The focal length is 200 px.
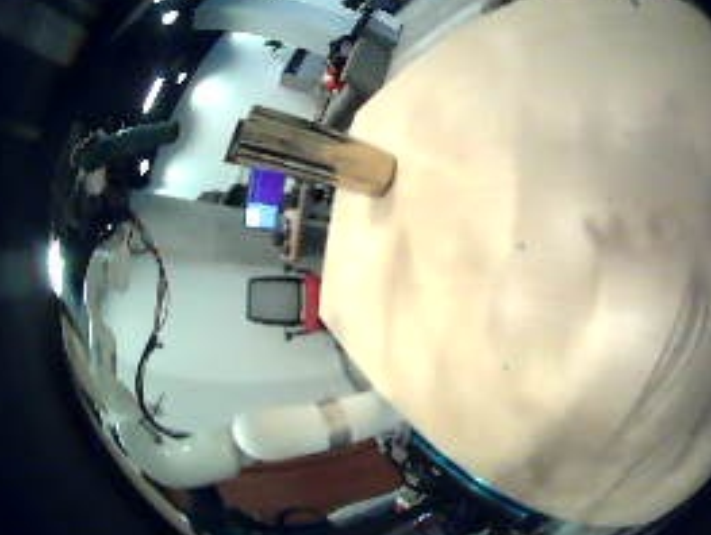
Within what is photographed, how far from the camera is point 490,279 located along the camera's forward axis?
0.183 meters

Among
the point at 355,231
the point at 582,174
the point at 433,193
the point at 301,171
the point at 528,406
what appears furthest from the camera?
the point at 355,231

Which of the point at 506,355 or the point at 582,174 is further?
the point at 506,355

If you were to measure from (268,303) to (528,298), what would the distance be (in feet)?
6.927

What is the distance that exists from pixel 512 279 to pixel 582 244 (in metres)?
0.076

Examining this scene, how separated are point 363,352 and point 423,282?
23.9 centimetres

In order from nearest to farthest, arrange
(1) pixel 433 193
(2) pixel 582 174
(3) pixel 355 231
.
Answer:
1. (2) pixel 582 174
2. (1) pixel 433 193
3. (3) pixel 355 231

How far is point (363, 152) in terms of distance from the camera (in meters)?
0.337

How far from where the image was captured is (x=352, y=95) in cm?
228.4

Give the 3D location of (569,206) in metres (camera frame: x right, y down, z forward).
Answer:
(0.181, -0.050, 0.106)

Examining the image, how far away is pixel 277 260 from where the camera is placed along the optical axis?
8.030 feet

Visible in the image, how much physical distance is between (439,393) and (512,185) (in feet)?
0.914

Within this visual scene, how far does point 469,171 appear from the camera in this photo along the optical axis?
210 millimetres

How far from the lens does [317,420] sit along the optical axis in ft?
1.094

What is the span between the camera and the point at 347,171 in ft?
1.113

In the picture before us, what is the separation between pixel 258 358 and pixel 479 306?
2.298 metres

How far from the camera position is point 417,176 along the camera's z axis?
0.999 ft

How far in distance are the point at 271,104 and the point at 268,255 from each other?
126.57 inches

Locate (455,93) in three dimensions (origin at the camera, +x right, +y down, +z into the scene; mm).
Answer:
(145, -287, 229)

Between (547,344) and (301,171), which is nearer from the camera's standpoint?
(547,344)

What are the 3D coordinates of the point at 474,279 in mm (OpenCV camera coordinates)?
(131, 16, 201)

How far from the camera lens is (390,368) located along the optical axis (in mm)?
340

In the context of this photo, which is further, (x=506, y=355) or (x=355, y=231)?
(x=355, y=231)
